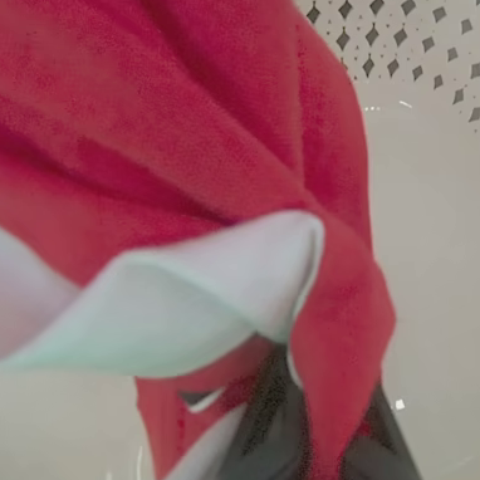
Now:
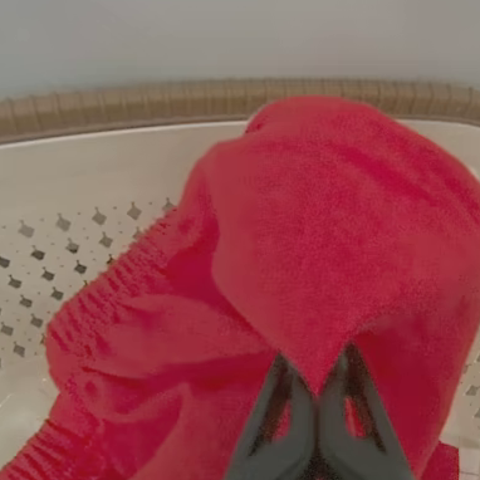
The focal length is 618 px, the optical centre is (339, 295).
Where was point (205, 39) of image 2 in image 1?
out of view
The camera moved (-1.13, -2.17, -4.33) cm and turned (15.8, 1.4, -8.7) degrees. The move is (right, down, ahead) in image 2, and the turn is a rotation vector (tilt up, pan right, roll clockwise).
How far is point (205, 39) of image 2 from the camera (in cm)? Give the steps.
In image 1: out of view, so can't triangulate
Estimated depth ≈ 18.6 cm
